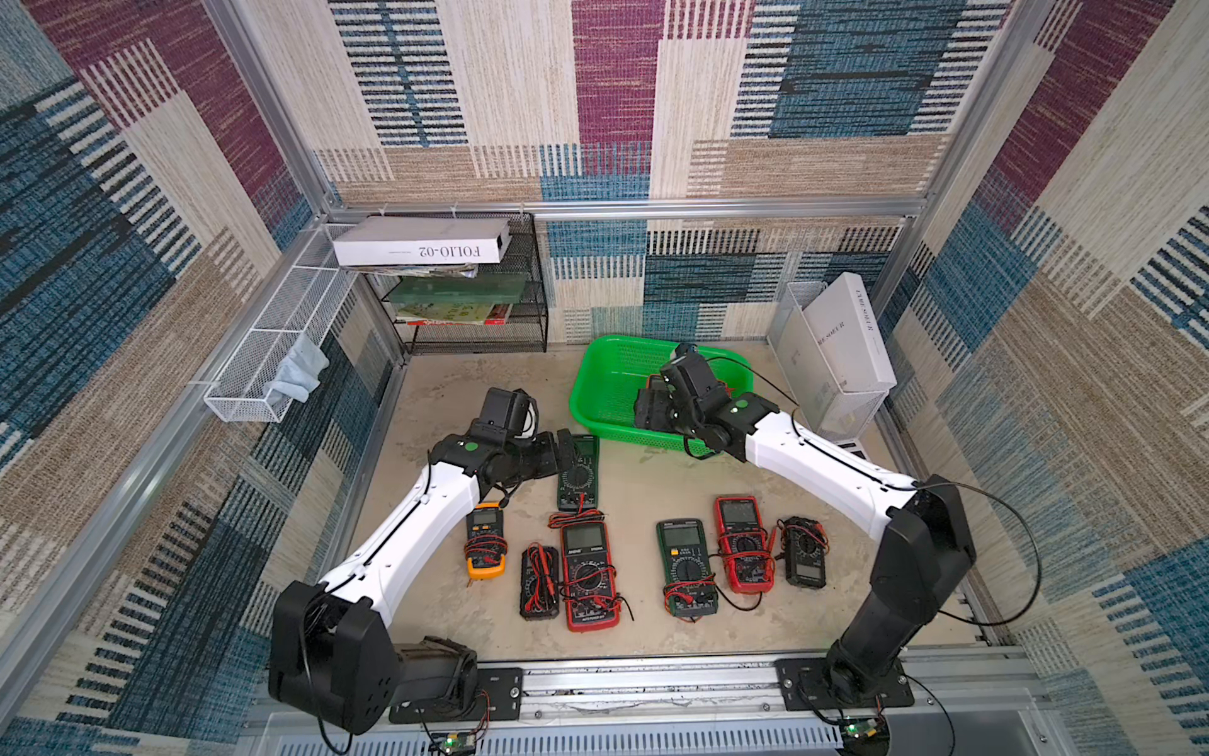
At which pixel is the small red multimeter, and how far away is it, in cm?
(749, 550), 83.9 cm
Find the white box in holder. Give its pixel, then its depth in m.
(841, 320), 0.983 m
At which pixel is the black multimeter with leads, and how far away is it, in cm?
(539, 585), 81.3 cm
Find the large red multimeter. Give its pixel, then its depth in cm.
(589, 574), 83.0 cm
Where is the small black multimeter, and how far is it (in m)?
(793, 575), 0.833 m
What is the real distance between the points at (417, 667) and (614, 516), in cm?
46.4
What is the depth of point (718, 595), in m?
0.84
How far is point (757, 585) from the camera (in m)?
0.81
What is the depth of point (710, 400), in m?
0.65
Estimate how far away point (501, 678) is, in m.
0.76
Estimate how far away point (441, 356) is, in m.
1.24
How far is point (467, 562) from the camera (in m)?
0.84
